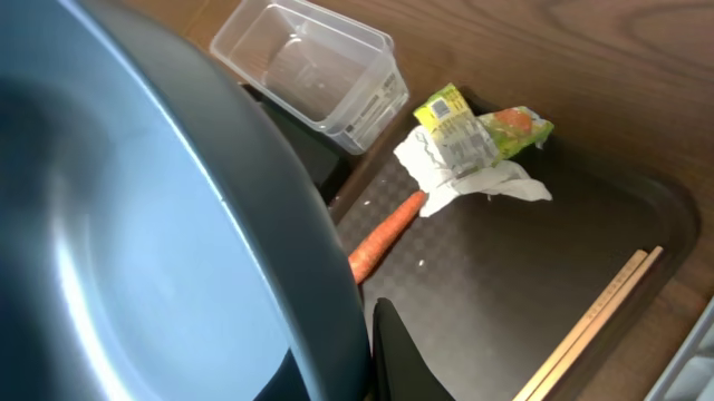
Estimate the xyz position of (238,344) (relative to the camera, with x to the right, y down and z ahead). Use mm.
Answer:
(-43, 55, 135)

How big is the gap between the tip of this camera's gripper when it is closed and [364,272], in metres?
0.31

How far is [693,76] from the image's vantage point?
331 millimetres

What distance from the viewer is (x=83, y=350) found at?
0.17 meters

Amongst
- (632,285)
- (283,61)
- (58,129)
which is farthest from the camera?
(283,61)

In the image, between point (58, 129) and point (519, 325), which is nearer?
point (58, 129)

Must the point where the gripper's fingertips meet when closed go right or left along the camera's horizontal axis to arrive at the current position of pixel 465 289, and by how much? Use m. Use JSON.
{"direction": "right", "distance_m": 0.111}

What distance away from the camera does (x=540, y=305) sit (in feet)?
1.06

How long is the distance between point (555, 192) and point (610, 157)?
58 millimetres

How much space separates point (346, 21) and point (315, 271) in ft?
1.43

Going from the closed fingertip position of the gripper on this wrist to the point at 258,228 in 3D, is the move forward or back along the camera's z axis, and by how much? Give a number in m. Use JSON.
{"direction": "back", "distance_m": 0.036}

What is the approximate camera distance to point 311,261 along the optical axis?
0.07m

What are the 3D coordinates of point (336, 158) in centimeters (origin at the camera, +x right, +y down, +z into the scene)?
(-2.3, -5.4, 49.0)

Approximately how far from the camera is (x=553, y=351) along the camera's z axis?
0.31 m

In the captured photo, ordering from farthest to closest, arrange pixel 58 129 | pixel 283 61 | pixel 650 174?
pixel 283 61, pixel 650 174, pixel 58 129

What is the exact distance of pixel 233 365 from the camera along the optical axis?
5.49 inches

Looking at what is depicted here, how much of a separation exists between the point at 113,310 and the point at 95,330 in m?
0.01

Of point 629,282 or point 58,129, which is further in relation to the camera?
point 629,282

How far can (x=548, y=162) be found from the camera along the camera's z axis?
36.1cm

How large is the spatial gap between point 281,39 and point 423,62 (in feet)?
0.91

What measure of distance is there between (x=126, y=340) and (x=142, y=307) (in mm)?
24

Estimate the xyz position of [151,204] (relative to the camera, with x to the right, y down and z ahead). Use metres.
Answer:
(-0.077, 0.002, 0.137)

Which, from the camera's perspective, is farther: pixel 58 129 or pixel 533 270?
pixel 533 270

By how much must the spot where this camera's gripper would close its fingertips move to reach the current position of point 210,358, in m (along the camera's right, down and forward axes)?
(-0.058, 0.030, 0.051)

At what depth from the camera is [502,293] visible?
341 mm

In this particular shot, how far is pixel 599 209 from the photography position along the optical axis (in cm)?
32.6

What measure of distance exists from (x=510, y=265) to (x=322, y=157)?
0.908ft
